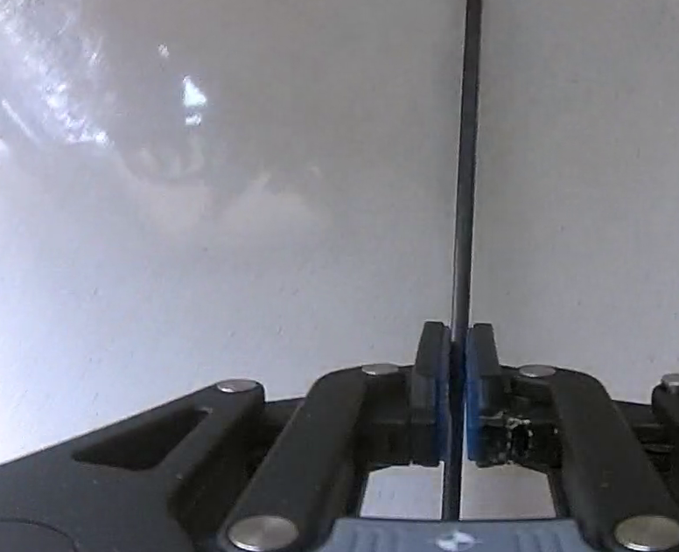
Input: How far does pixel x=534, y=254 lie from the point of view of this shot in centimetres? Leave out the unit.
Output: 20.5
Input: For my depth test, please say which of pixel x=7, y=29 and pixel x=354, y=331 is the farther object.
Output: pixel x=7, y=29
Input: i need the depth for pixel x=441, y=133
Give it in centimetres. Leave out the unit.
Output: 22.1
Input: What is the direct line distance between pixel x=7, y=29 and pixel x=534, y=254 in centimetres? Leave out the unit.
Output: 24.0
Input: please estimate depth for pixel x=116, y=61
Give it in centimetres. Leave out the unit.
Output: 24.0
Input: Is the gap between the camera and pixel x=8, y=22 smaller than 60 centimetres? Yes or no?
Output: yes
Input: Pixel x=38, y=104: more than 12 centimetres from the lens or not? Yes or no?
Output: yes
